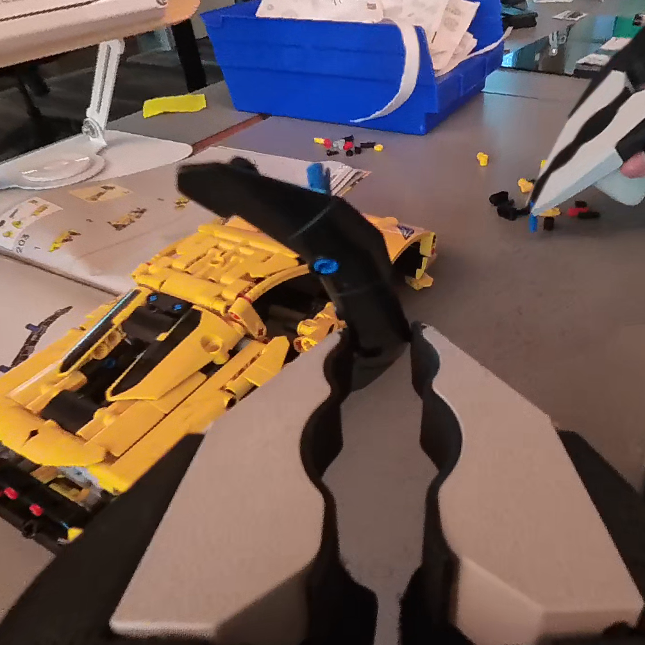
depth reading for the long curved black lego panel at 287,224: 91 millimetres
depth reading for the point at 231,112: 699 millimetres
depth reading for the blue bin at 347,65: 572 millimetres
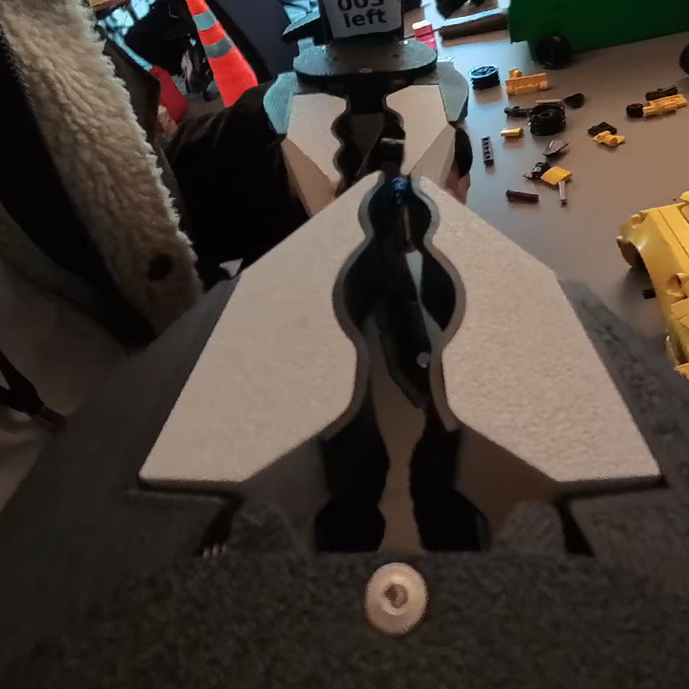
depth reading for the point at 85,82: 247 millimetres
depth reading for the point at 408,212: 132 millimetres
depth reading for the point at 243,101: 329 millimetres
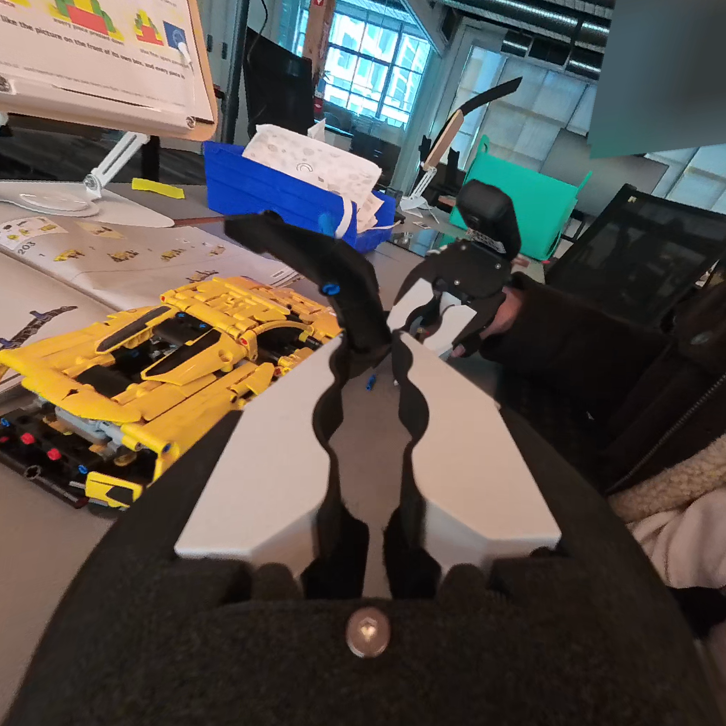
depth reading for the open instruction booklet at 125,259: 393 millimetres
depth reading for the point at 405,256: 809 millimetres
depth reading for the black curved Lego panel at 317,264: 92 millimetres
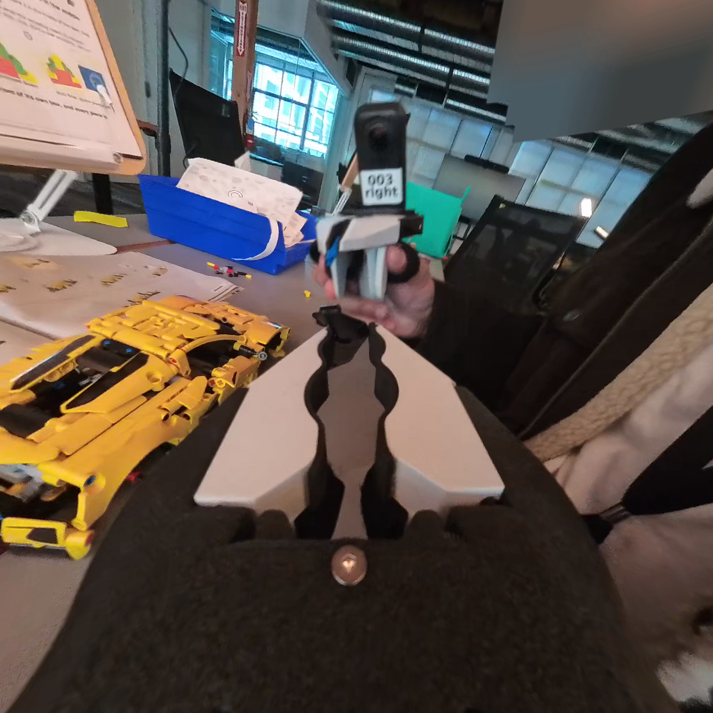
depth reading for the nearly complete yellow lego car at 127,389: 179 millimetres
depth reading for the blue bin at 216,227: 557 millimetres
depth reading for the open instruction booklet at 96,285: 361 millimetres
